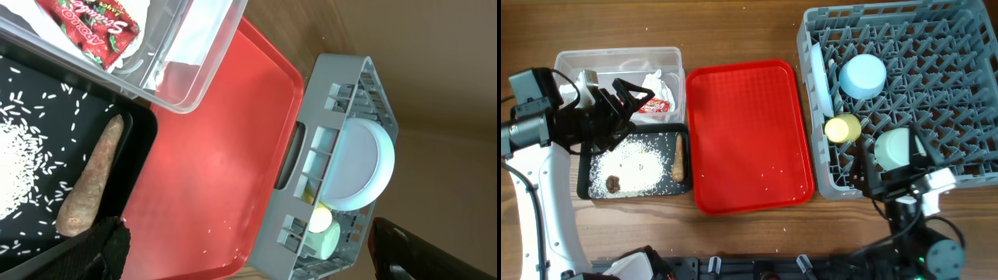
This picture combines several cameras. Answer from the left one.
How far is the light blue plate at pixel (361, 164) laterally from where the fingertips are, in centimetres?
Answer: Should be 19.2 centimetres right.
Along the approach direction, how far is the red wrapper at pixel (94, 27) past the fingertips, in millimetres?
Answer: The red wrapper at pixel (94, 27): 165 millimetres.
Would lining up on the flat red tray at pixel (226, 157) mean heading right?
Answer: No
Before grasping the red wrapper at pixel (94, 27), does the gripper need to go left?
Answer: Yes
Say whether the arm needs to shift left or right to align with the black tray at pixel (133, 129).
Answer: That's left.
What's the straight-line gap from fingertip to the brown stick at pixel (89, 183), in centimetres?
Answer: The gap is 21.6 centimetres.
